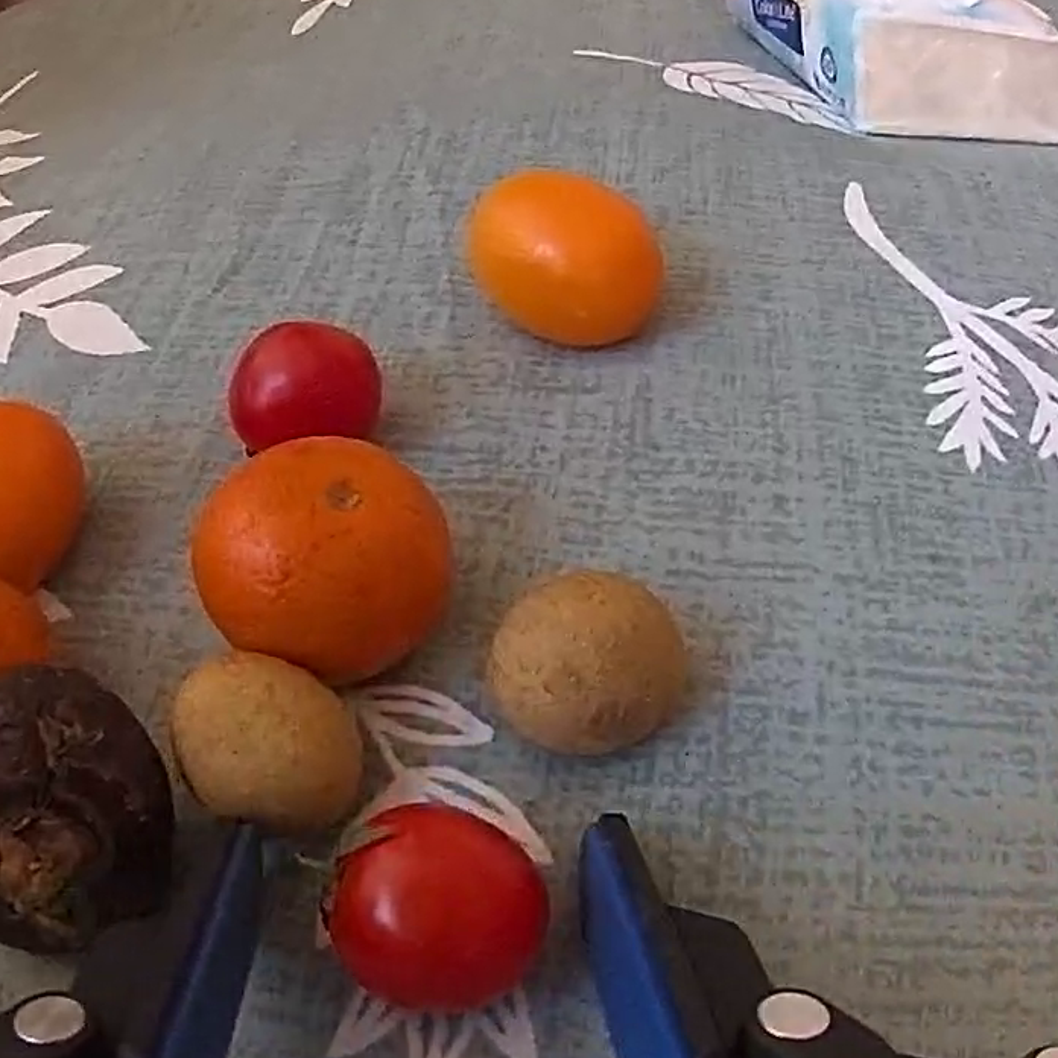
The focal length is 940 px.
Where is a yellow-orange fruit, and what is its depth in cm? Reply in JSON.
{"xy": [564, 253], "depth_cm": 17.8}
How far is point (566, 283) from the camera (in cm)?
18.0
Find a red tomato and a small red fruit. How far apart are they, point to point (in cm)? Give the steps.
Red tomato: at (440, 906), depth ≈ 10.5 cm
Small red fruit: at (306, 386), depth ≈ 16.6 cm
Difference across the image ≈ 7.8 cm
Depth difference = 16.6 - 10.5 = 6.1 cm
Straight-line distance = √(difference across the image² + depth difference²) = √(7.8² + 6.1²) = 9.9 cm
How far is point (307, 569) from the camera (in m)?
0.129
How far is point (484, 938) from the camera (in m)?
0.104
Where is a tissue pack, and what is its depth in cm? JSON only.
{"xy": [903, 40], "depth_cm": 21.6}
